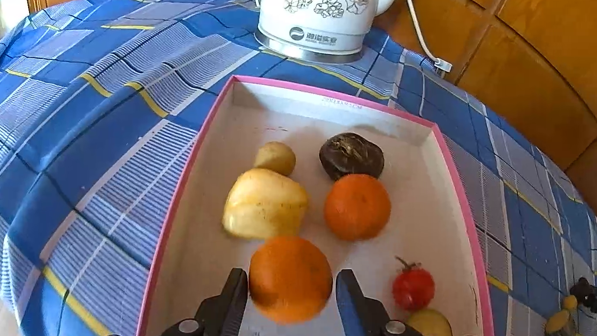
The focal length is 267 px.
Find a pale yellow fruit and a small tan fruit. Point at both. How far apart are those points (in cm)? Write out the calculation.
Pale yellow fruit: at (264, 204), depth: about 13.6 cm
Small tan fruit: at (276, 157), depth: about 16.0 cm
Gap in the image plane: about 2.9 cm
Depth gap = 16.0 - 13.6 = 2.4 cm
Distance = sqrt(gap in the image plane^2 + depth gap^2) = sqrt(2.9^2 + 2.4^2) = 3.8 cm
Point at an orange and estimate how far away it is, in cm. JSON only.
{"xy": [290, 278], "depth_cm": 9.9}
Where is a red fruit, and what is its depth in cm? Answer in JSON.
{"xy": [414, 288], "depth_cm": 13.1}
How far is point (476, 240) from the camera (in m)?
0.147
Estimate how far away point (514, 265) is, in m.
0.187
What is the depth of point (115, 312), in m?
0.112
